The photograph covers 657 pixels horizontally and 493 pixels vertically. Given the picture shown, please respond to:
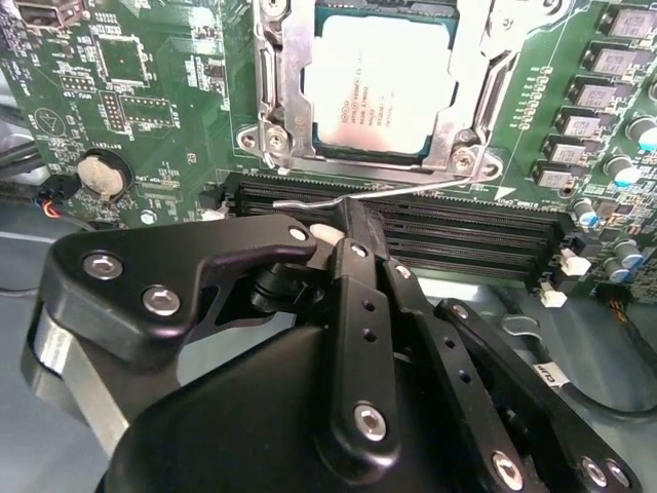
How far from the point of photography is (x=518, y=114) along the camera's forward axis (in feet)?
0.467

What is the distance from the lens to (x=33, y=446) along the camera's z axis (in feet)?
0.439

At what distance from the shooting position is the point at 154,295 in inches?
2.78

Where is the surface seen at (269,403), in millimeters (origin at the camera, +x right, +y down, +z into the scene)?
(-9, 26, 66)

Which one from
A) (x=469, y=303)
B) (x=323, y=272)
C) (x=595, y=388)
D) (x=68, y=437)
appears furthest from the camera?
(x=469, y=303)

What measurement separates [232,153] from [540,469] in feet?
0.477

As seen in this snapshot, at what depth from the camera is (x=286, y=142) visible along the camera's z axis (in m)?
0.154

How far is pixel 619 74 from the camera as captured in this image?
0.405 feet

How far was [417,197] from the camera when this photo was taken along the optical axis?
170mm

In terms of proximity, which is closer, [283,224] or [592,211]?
[283,224]

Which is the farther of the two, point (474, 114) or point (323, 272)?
point (474, 114)

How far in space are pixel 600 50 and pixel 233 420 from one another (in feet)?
0.465

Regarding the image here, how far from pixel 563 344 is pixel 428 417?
0.132m

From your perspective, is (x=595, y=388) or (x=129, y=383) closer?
(x=129, y=383)

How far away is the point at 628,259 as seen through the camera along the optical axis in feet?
0.548

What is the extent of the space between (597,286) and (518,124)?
9.9 cm

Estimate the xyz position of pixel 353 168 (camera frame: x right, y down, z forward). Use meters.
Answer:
(0.011, -0.030, 0.164)

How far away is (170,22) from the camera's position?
13.6cm

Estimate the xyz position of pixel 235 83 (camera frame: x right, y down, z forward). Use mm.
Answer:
(-33, -59, 148)

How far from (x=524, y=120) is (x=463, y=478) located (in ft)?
0.402

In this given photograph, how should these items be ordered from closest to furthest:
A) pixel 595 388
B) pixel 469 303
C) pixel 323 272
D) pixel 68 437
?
pixel 323 272
pixel 68 437
pixel 595 388
pixel 469 303

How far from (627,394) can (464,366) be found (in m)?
0.119

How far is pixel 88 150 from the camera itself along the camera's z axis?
0.568 feet
